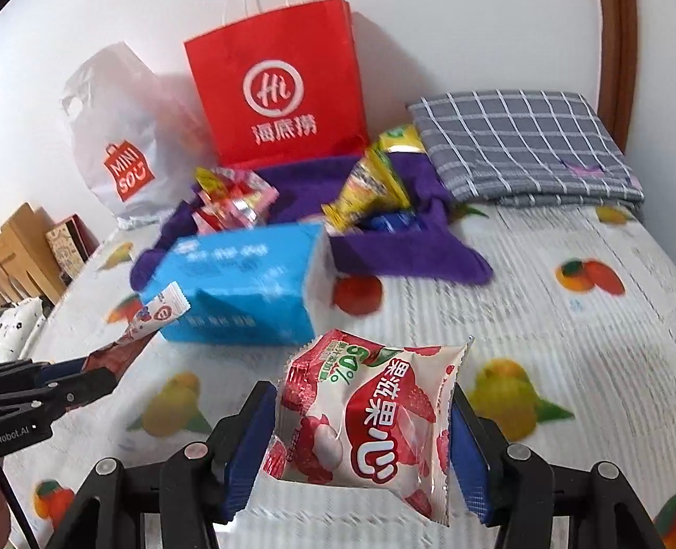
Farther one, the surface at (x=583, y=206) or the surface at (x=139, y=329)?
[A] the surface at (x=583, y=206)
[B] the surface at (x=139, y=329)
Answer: [A] the surface at (x=583, y=206)
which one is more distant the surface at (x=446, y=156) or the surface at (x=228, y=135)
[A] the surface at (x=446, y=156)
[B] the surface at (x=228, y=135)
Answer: [B] the surface at (x=228, y=135)
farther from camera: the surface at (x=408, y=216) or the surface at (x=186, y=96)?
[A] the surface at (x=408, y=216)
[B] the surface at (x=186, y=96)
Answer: [B] the surface at (x=186, y=96)
